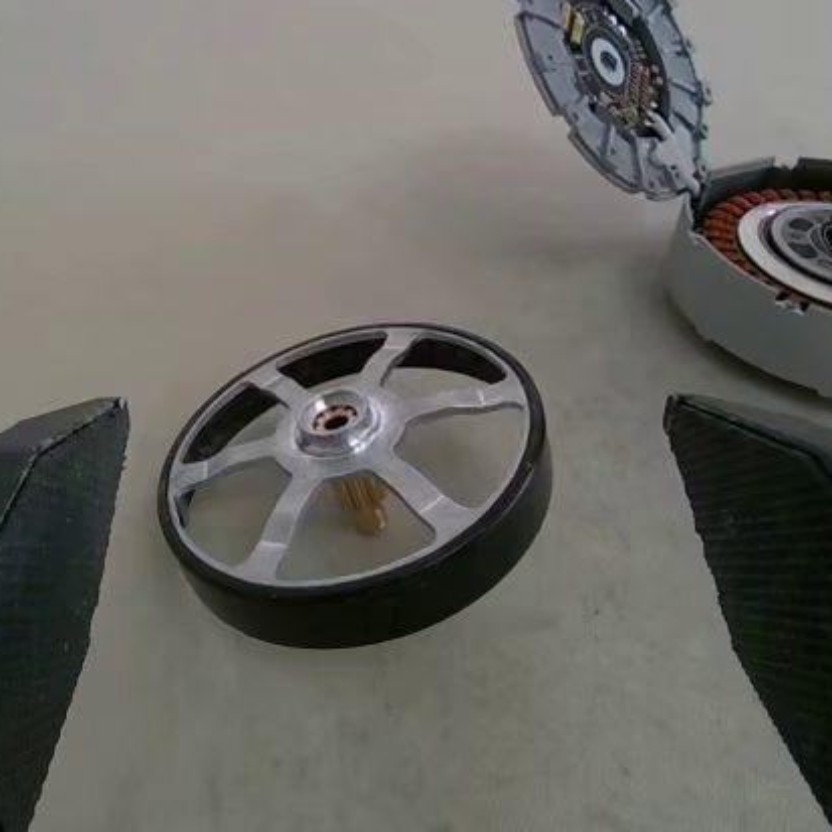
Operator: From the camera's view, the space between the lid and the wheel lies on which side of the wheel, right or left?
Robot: right
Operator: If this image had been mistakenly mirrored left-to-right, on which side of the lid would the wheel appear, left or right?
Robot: right
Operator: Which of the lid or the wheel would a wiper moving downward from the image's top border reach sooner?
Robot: the lid
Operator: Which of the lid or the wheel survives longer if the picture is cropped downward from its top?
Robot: the wheel
